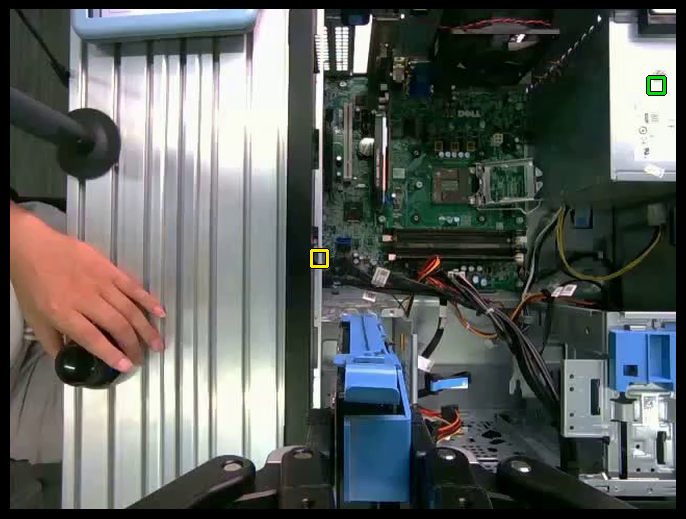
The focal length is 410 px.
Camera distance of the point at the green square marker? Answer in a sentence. The point at the green square marker lies at roughly 335 millimeters from the camera.
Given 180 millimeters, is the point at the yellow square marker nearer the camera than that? no
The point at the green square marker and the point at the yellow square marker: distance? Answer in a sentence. Between the point at the green square marker and the point at the yellow square marker, the distance is 310 millimeters.
